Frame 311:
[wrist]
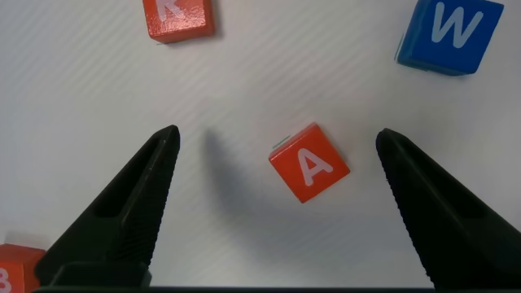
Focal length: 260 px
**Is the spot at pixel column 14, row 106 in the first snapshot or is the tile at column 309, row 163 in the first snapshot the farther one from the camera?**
the spot at pixel column 14, row 106 in the first snapshot

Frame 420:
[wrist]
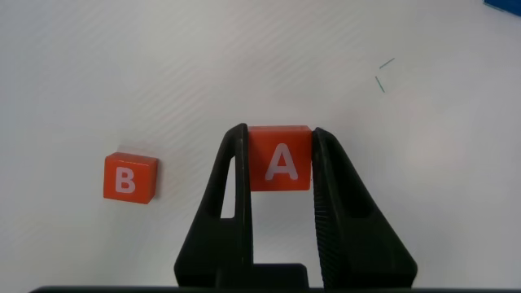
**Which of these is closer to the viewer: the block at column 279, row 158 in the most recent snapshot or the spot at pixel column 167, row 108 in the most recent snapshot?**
the block at column 279, row 158 in the most recent snapshot

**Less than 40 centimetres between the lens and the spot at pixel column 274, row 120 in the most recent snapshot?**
yep

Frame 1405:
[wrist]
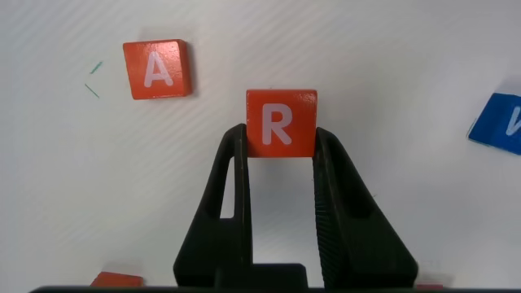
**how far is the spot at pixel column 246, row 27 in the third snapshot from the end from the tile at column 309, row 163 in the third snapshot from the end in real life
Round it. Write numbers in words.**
eight centimetres

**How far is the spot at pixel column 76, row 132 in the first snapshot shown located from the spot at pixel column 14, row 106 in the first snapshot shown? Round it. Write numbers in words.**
four centimetres

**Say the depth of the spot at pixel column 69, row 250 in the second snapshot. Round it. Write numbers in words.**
twenty centimetres

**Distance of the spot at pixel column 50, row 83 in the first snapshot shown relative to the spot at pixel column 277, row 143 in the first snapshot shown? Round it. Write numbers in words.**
fourteen centimetres

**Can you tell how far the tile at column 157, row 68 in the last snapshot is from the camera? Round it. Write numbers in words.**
fourteen centimetres

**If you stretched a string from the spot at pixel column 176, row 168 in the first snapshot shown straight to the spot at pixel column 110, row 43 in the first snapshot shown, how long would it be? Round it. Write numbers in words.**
eight centimetres

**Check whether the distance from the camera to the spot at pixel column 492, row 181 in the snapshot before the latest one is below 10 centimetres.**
nope

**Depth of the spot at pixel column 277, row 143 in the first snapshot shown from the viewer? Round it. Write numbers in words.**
fourteen centimetres

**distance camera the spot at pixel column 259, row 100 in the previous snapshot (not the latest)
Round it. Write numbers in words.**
eighteen centimetres

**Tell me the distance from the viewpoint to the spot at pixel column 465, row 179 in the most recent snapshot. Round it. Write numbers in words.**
seventeen centimetres

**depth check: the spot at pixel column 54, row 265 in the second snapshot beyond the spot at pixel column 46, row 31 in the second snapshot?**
yep

